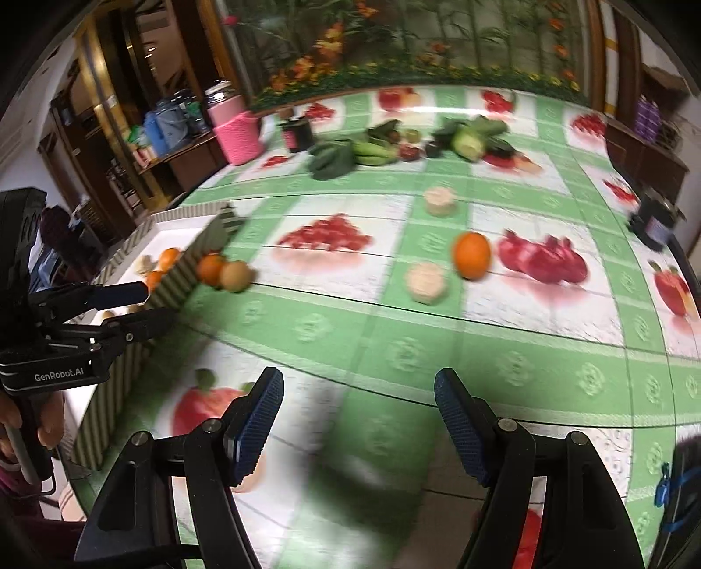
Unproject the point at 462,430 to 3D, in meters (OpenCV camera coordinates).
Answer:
(0.035, 0.043, 0.078)

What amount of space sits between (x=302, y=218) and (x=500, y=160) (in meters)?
0.275

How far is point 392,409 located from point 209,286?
0.193m

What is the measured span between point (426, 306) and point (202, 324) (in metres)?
0.186

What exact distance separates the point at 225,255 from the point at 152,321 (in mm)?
145

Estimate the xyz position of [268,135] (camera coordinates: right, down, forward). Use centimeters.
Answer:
(-22.0, -40.8, 54.9)

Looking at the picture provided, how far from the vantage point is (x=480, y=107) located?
0.365m

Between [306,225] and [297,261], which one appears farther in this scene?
[306,225]

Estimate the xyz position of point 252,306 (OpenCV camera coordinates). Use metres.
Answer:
(-0.085, 0.005, 0.208)

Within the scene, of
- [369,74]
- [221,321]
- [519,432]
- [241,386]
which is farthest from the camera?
[369,74]

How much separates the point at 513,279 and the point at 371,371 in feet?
0.406

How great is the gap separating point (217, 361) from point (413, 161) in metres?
0.324

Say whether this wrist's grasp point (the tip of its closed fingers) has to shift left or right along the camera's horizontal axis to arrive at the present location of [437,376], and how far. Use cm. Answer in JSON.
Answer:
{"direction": "right", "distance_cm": 3.4}

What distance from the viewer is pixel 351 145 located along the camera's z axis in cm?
30.6

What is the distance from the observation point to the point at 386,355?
161 millimetres

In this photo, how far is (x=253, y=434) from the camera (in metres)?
0.078

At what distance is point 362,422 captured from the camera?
0.450 feet

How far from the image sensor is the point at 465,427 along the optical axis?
77 millimetres

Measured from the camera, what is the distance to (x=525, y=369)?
0.135 meters

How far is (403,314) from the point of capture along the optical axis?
0.177m

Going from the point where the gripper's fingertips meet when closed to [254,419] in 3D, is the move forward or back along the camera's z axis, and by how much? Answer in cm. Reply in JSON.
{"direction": "back", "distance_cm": 4.8}

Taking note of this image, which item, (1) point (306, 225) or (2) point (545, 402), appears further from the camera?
(1) point (306, 225)

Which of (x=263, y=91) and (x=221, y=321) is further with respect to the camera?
(x=263, y=91)

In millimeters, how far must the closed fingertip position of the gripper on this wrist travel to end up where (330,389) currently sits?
34

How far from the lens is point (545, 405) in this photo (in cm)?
11.9

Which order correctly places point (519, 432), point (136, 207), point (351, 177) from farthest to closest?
point (136, 207) → point (351, 177) → point (519, 432)

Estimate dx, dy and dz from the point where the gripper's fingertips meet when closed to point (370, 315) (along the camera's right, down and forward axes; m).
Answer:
(0.008, -0.027, 0.053)
